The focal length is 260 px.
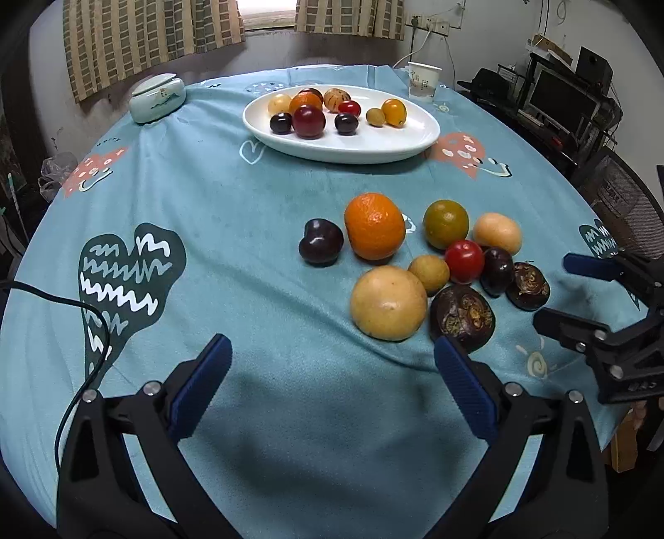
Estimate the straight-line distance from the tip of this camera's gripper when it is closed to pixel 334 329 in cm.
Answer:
1.9

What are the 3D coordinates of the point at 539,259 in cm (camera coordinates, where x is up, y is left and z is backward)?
(0.4, -20.5, -19.1)

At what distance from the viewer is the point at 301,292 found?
15.9cm

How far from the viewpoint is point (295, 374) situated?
0.133m

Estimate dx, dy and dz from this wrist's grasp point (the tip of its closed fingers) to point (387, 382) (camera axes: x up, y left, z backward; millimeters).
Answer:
(-33, -32, -1)

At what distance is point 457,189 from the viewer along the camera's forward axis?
0.243m

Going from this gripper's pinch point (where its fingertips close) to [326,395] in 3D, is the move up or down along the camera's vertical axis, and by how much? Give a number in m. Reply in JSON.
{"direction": "down", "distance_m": 0.038}

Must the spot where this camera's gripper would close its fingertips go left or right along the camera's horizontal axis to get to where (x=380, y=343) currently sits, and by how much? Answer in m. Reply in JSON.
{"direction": "right", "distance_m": 0.028}

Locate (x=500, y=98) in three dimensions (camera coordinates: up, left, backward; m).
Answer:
(0.813, -0.832, -0.855)

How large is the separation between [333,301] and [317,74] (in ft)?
1.884

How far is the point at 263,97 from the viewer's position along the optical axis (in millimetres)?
308

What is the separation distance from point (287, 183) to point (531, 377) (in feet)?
0.871

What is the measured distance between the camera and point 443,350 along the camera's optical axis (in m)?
0.102

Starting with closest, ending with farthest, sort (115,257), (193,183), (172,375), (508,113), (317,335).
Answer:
(172,375), (317,335), (115,257), (193,183), (508,113)

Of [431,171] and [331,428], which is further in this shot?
[431,171]

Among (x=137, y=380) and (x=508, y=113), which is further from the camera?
(x=508, y=113)

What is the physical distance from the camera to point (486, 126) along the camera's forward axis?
0.367 m

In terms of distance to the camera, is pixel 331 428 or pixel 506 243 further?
pixel 506 243

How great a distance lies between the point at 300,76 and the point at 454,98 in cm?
35.7

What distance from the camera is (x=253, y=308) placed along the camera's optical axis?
0.508 ft

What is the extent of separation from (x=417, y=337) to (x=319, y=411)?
0.242 ft

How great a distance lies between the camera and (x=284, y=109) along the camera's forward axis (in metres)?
0.293

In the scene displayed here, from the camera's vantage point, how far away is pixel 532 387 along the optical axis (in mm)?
122

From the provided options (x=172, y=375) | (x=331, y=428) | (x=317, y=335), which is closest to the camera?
(x=172, y=375)

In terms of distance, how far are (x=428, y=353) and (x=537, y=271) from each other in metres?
0.121

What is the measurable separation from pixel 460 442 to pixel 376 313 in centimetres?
9.6

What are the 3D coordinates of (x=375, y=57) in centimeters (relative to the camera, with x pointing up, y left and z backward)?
(97.3, -20.4, -90.3)
